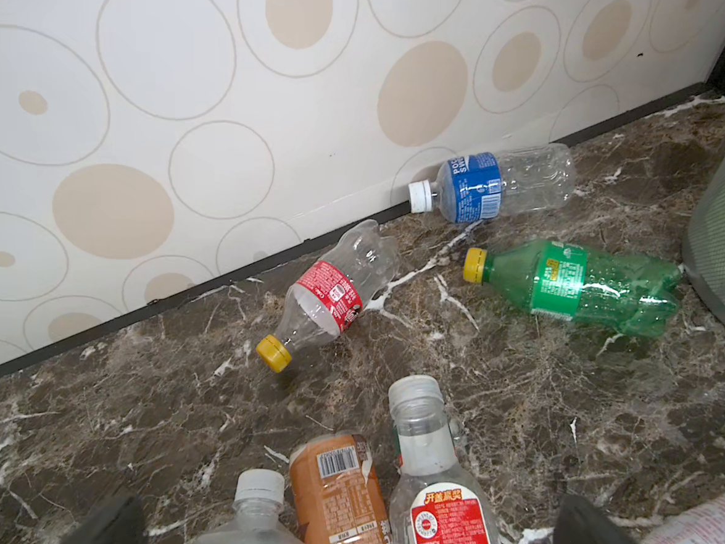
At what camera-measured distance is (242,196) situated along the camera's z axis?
0.447m

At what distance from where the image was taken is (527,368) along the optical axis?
14.02 inches

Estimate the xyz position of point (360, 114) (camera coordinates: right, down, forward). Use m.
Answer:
(-0.003, -0.154, 0.439)

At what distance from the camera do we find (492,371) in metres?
0.358

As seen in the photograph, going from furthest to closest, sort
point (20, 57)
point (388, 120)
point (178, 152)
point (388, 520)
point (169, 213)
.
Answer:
point (388, 120), point (169, 213), point (178, 152), point (20, 57), point (388, 520)

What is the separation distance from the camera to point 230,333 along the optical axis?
0.416 m

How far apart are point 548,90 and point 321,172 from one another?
288 millimetres

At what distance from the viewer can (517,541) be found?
0.929ft

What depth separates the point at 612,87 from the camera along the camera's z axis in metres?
0.537

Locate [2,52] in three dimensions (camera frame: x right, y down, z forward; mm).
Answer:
(-261, -148, 293)

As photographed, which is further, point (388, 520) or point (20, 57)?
point (20, 57)

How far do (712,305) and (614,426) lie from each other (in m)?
0.147

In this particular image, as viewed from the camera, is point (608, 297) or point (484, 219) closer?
point (608, 297)

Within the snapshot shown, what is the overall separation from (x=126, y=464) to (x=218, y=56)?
338 mm

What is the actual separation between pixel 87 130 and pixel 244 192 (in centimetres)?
14.8

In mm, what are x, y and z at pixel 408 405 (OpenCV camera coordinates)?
(33, 91, 301)

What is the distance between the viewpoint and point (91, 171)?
14.58 inches

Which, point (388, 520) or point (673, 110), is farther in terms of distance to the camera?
point (673, 110)

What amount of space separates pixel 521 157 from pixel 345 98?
18.5cm

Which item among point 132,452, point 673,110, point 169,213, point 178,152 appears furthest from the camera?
point 673,110

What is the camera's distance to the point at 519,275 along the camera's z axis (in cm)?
35.6

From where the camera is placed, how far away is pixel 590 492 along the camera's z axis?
29.6cm

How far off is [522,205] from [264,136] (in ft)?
0.880
